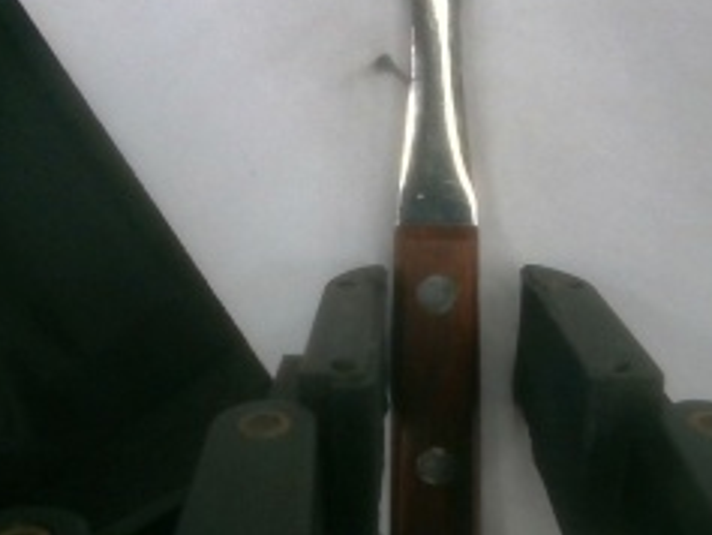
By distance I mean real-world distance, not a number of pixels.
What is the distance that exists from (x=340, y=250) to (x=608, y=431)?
0.057m

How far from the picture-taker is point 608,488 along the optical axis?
69 millimetres

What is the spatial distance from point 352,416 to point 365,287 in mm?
23

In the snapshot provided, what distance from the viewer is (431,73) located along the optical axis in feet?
0.349

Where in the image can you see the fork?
(434, 350)

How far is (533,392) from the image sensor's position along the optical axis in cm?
8.4

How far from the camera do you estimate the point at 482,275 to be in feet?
0.336

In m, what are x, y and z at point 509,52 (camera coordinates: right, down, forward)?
(0.025, -0.035, 0.106)

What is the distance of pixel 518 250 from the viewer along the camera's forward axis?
108 mm

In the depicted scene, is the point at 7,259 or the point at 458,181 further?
the point at 7,259

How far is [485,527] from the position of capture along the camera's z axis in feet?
0.369

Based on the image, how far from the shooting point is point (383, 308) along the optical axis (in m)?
0.086

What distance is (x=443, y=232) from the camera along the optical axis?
0.307ft

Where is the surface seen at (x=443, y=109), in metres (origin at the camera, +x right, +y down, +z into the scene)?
(0.014, -0.026, 0.106)

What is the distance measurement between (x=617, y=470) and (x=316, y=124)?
0.071 m

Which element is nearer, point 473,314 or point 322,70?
point 473,314

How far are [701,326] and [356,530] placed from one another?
0.069 metres

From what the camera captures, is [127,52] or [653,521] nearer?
[653,521]
